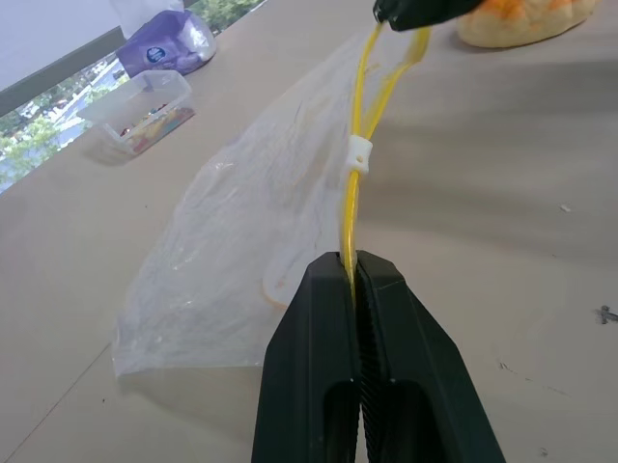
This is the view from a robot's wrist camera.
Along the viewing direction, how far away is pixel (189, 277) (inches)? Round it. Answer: Maybe 8in.
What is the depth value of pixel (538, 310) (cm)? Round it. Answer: Around 14cm.
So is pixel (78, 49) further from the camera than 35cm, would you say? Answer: yes
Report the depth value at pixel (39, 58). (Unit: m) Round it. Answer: Roughly 0.56m from the viewpoint.
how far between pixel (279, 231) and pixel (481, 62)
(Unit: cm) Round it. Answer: Estimated: 20cm.
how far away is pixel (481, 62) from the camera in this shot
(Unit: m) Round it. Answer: Close to 0.27m.
